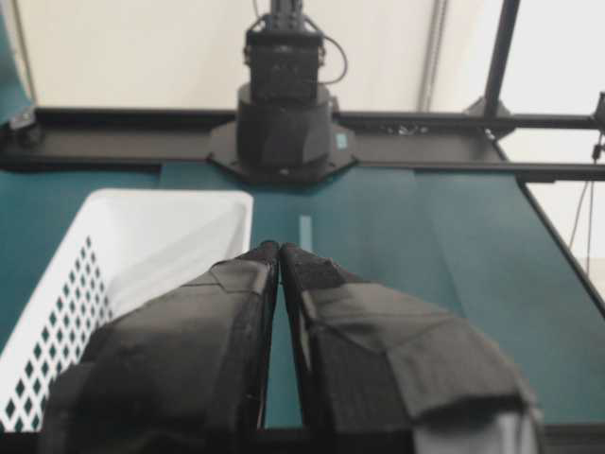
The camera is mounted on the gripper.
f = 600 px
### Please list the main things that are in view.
Gripper fingers, white basket, teal work surface, black mounted base, dark metal frame, cable.

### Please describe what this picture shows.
Two dark gripper fingers extend over a teal work surface with a white perforated basket on the left and the black base of a mounted device at the far edge.

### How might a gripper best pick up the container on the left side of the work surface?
By pinching its upper rim.

### How much more distant than point 563,315 is point 603,195? I need it in feet. A rough figure will do.
4 feet.

